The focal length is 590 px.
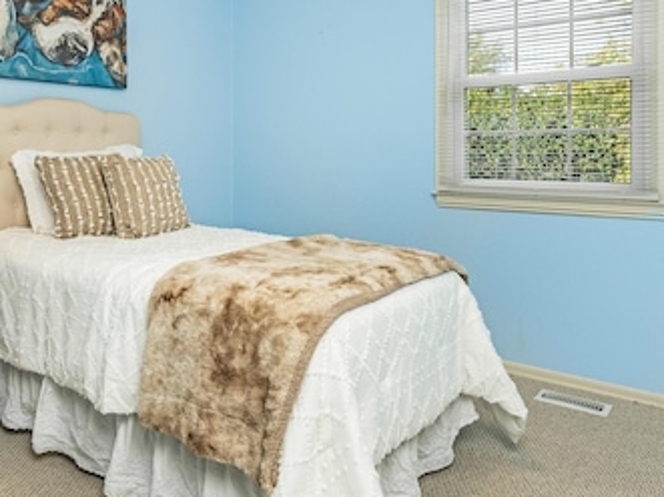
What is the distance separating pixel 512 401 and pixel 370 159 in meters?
1.60

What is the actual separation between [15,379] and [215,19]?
2.44 m

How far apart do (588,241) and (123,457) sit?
211 cm

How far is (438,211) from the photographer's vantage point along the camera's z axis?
316 cm

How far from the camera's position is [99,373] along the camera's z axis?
1.90m

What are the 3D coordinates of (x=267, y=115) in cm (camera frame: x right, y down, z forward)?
(-42, -87, 374)

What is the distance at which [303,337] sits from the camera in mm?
1526

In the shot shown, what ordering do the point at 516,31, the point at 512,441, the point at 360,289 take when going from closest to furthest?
the point at 360,289 → the point at 512,441 → the point at 516,31

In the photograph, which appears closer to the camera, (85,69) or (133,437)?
(133,437)

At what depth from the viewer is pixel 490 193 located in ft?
9.82

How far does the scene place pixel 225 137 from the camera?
3.89 metres

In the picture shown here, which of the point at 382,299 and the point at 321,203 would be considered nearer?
the point at 382,299

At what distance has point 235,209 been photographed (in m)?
3.99

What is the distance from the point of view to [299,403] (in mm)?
1511

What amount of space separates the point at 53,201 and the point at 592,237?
2.39m

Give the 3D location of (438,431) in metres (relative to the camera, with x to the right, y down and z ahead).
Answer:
(0.36, 0.61, 2.18)

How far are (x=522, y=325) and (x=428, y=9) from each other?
1678 mm

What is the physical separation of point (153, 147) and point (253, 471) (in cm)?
233

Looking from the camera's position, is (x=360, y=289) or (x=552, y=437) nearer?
(x=360, y=289)

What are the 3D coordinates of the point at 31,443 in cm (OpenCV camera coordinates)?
(-111, 70, 227)

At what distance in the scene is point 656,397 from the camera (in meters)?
2.72

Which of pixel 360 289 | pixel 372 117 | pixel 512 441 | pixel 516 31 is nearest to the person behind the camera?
pixel 360 289

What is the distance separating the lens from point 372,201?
340cm
